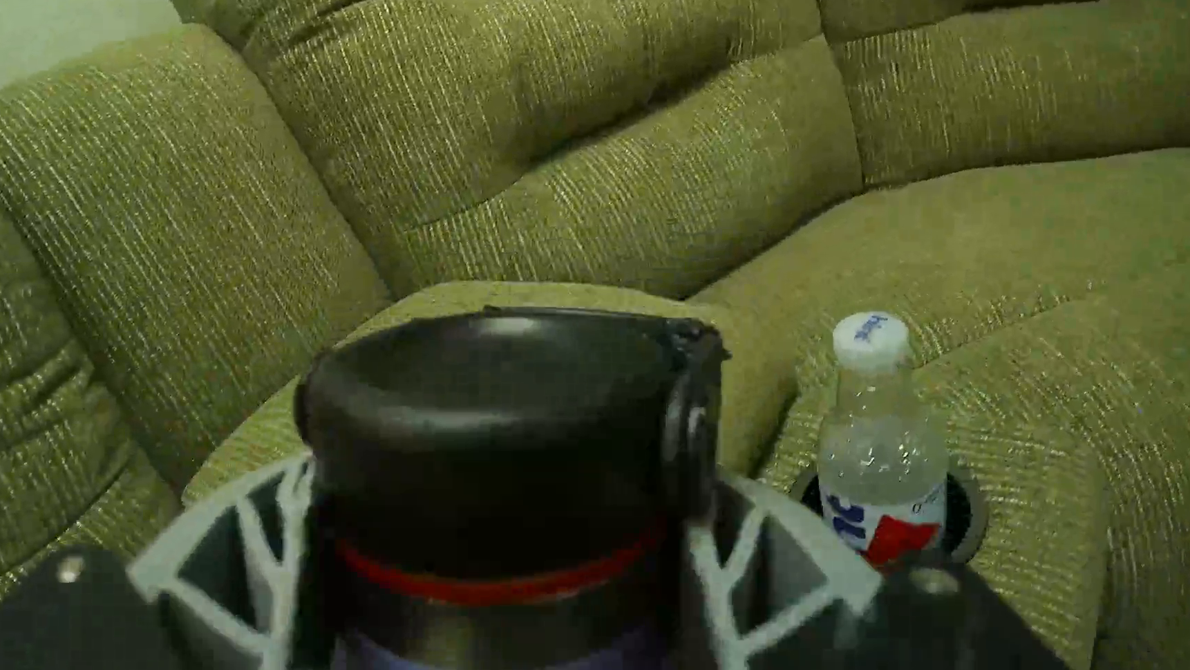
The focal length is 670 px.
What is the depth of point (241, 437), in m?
0.49
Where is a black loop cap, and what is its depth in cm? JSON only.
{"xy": [484, 447], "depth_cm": 8.5}
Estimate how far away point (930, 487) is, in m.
0.32
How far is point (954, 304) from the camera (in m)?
0.57
